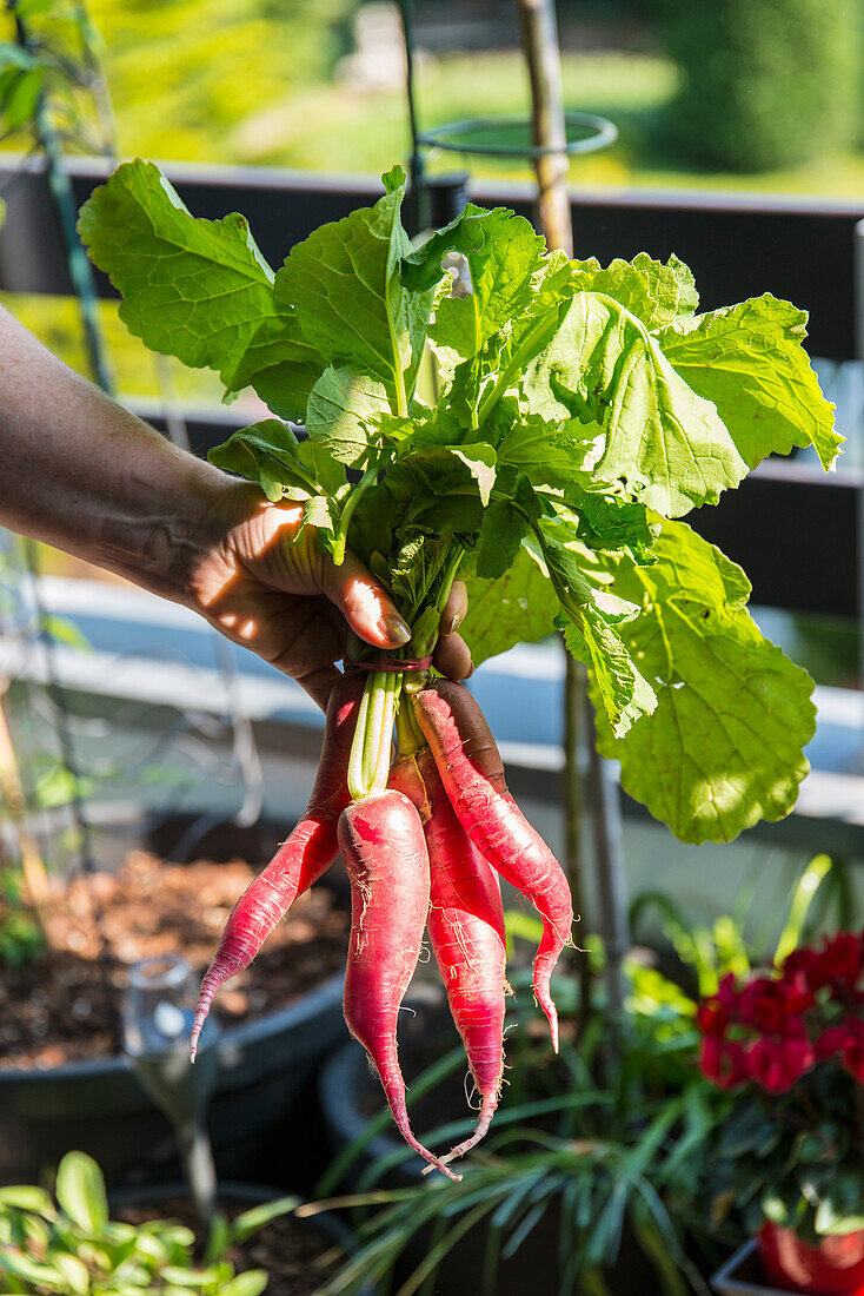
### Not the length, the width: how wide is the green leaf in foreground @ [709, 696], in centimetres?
About 9.4 centimetres

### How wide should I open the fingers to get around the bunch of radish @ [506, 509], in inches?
About 10.3 inches

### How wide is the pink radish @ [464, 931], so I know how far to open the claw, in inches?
About 1.3 inches

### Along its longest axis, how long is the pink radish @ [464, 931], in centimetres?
About 17.0 centimetres

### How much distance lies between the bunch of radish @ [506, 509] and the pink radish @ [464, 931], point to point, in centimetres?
About 19.6 centimetres

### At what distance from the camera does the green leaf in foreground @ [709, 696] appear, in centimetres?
About 81.3 centimetres

